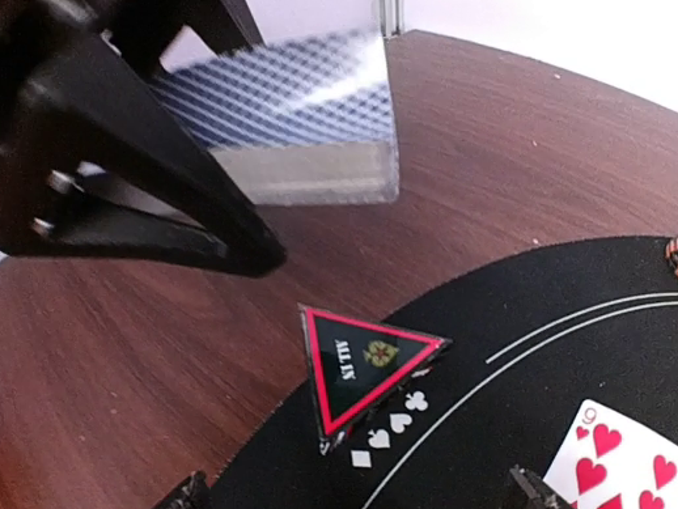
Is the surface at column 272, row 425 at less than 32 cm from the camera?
Yes

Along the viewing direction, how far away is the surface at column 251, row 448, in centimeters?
About 15.9 cm

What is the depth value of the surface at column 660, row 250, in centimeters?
About 21.3 cm

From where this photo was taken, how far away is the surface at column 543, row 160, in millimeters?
About 285 mm

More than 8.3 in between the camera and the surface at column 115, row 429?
No

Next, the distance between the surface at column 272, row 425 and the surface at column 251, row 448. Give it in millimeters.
About 12 mm

